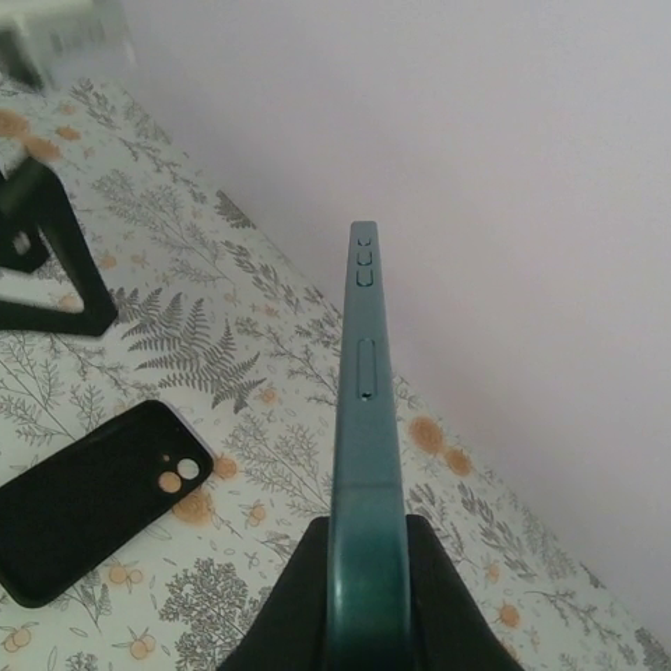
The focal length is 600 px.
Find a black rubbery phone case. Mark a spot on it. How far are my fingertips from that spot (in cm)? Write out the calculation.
Where the fingertips would meet: pixel (376, 554), depth ≈ 9.5 cm
Black rubbery phone case: pixel (59, 516), depth ≈ 38.2 cm
Ahead = object depth − fingertip depth = 38.2 − 9.5 = 28.7 cm
Right of the fingertips ≈ -19.7 cm
Down from the fingertips ≈ 7.8 cm
Total distance = √(ahead² + right² + down²) = √(28.7² + (-19.7)² + 7.8²) = 35.7 cm
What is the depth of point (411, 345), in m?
0.598
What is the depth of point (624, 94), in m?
0.400
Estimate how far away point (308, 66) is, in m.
0.529
